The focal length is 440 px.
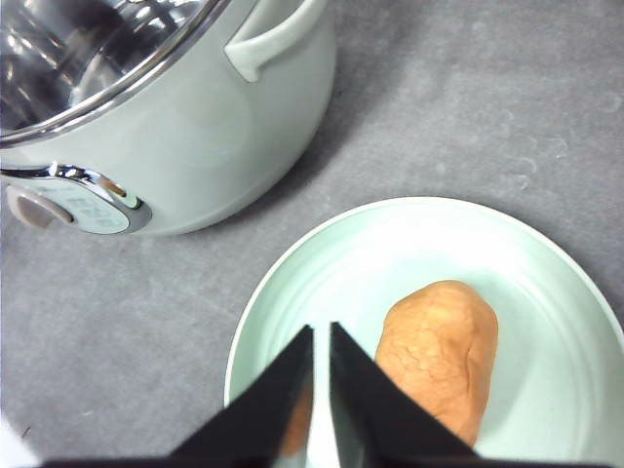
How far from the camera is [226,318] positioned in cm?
29.5

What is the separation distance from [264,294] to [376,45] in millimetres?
217

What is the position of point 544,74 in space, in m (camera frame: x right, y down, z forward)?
(0.147, -0.104, 0.290)

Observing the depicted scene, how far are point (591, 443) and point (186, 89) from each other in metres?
0.25

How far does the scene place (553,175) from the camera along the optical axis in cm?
26.2

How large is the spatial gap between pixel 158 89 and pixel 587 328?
0.23 metres

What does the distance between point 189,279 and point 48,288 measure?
0.439 ft

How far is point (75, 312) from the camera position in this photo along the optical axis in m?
0.34

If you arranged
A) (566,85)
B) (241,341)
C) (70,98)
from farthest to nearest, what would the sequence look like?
(70,98) → (566,85) → (241,341)

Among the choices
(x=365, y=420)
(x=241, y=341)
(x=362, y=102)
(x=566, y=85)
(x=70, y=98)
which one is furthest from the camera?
(x=70, y=98)

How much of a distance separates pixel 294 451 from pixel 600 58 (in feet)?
1.02

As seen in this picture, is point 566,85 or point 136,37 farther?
point 136,37

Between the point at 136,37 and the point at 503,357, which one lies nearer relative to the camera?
the point at 503,357

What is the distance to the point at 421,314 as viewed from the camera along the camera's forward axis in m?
0.20

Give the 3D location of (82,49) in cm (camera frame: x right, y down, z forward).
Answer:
(-19.9, -15.4, 37.1)

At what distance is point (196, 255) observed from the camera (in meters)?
0.32

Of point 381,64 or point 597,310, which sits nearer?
point 597,310

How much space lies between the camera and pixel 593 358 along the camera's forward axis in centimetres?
20.9

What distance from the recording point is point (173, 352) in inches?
11.73

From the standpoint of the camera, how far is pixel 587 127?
26.7cm

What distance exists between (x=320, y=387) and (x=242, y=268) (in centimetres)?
9.9

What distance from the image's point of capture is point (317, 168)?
320mm

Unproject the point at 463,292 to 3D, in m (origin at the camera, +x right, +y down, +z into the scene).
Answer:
(0.066, 0.028, 0.203)
